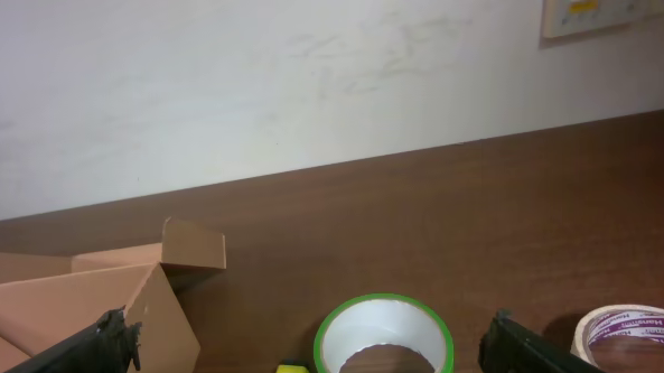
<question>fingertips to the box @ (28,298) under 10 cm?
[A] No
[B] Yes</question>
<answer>A</answer>
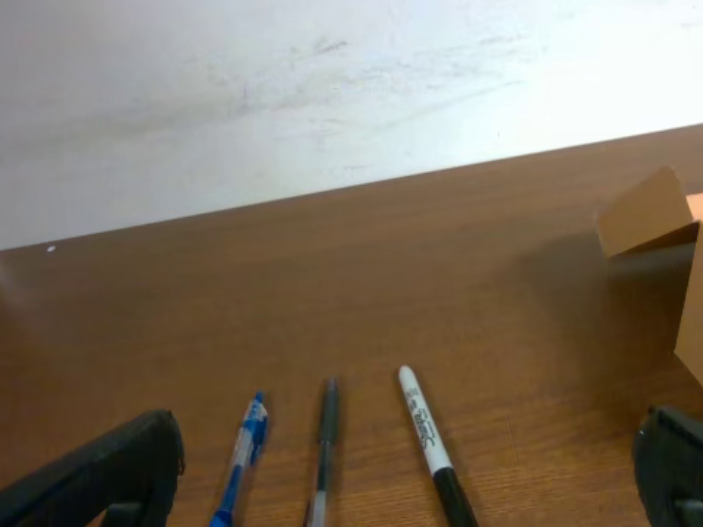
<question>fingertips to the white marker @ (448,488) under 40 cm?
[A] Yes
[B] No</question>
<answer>A</answer>
